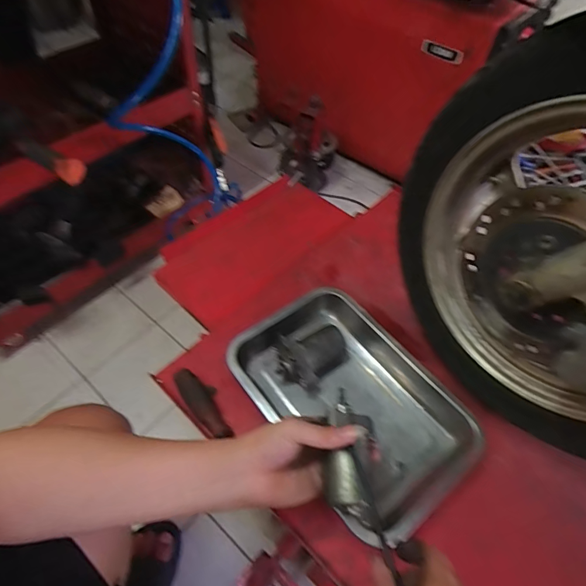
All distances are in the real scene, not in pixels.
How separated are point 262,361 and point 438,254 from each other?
28.6 centimetres

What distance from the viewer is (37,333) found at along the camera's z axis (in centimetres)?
96.3

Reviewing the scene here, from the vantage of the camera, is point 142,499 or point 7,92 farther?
point 7,92

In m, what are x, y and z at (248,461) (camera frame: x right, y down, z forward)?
(-0.041, 0.158, 0.375)

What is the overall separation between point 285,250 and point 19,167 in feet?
1.538

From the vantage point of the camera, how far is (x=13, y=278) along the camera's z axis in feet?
2.898

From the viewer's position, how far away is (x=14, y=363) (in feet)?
3.101

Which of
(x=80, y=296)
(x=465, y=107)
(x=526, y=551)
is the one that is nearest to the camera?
(x=465, y=107)

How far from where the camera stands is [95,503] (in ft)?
1.136

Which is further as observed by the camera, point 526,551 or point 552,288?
point 526,551

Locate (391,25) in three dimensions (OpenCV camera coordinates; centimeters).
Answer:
(34.1, -92.5, 138.0)

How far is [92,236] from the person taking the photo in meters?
1.055

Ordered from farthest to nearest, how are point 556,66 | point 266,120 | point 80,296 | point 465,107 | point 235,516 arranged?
point 266,120
point 80,296
point 235,516
point 465,107
point 556,66

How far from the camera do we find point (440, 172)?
0.482 m

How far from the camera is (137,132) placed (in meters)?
0.809

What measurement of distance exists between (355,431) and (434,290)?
0.258 meters

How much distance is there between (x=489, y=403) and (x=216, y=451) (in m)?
0.366

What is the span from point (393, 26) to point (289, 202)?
1.036 metres

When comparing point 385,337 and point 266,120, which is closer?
point 385,337

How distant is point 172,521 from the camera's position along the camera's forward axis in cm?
74.3

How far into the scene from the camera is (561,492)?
1.605 ft

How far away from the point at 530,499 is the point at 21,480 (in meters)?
0.557

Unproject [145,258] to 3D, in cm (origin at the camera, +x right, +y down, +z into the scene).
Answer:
(-38.0, -8.8, 102.7)
